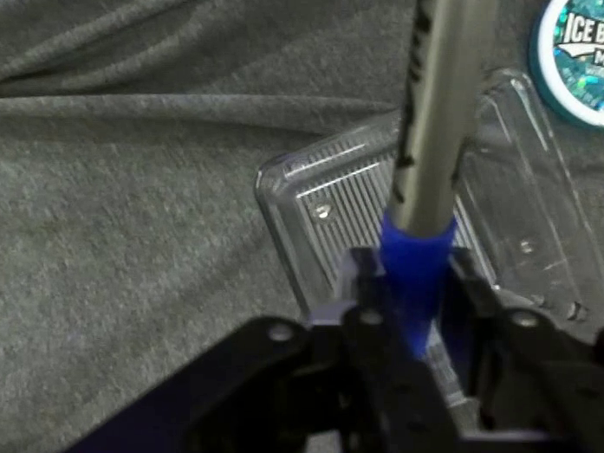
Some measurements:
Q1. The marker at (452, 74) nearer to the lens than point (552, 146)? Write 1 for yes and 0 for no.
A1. 1

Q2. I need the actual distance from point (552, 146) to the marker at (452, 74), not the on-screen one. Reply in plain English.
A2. The vector from point (552, 146) to the marker at (452, 74) has a length of 20.6 cm.

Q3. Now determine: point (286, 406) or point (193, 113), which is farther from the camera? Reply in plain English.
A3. Of point (286, 406) and point (193, 113), the more distant from the viewpoint is point (193, 113).

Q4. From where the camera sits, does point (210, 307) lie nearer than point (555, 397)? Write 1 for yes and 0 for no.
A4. 0

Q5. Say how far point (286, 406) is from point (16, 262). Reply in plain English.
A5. A string stretched from point (286, 406) to point (16, 262) would measure 23.3 cm.

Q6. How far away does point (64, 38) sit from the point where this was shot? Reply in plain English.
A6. The camera's distance to point (64, 38) comes out to 29.4 cm.

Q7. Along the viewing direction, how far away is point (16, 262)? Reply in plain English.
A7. From the viewpoint of this photo, point (16, 262) is 30.7 cm away.

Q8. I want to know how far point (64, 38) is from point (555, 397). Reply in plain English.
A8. Between point (64, 38) and point (555, 397), the distance is 27.2 cm.

